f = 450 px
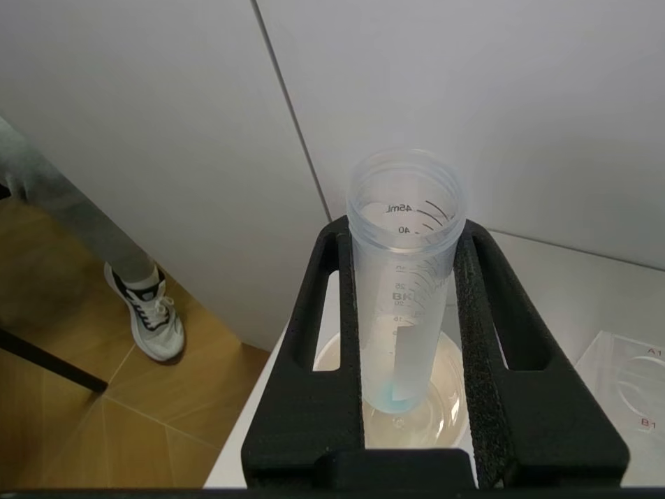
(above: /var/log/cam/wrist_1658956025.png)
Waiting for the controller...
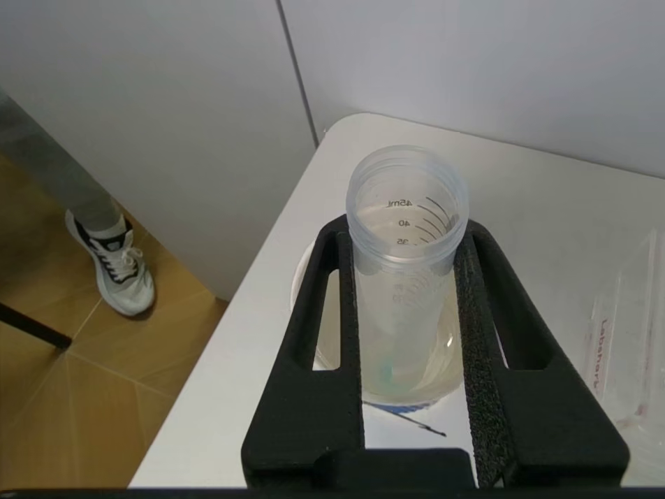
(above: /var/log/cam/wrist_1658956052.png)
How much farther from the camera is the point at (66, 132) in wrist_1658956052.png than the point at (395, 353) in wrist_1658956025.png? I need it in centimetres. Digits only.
49.4
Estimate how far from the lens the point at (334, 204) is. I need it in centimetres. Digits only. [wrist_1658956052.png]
32.3
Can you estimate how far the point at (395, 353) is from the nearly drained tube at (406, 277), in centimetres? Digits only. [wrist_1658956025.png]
3.6
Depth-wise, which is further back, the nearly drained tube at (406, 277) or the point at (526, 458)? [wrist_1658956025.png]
nearly drained tube at (406, 277)
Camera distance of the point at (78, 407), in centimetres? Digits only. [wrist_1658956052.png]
106.5
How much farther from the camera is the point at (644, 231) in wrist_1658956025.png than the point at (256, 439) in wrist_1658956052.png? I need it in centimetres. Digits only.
21.8
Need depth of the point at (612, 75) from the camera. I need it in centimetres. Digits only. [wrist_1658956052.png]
23.5
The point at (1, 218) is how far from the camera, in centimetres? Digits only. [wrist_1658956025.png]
165.7
